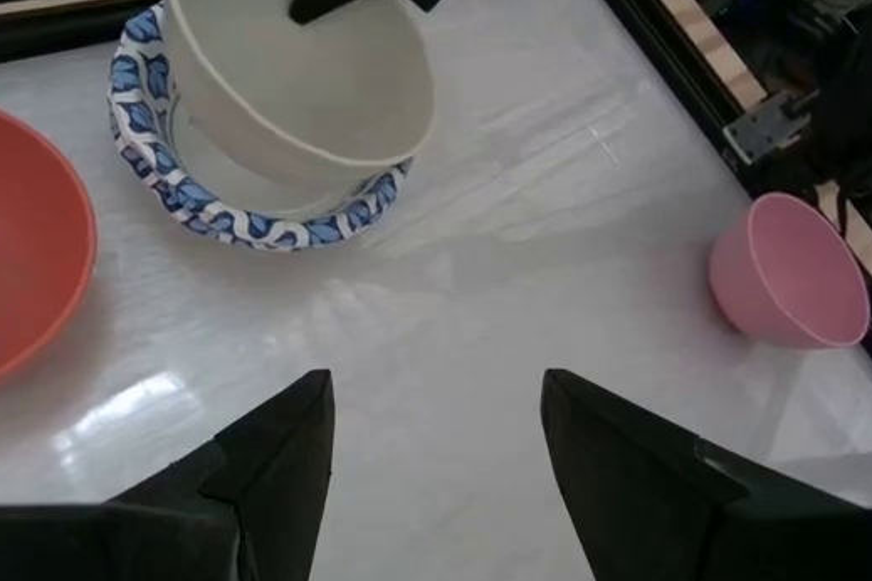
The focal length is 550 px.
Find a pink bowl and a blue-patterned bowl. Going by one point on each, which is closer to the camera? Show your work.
Pink bowl: pixel (788, 282), depth: about 54.7 cm
Blue-patterned bowl: pixel (141, 94), depth: about 31.4 cm
Depths: 31.4 < 54.7
Answer: blue-patterned bowl
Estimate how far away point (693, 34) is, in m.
0.705
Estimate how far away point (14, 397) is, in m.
0.277
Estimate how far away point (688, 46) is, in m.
0.683
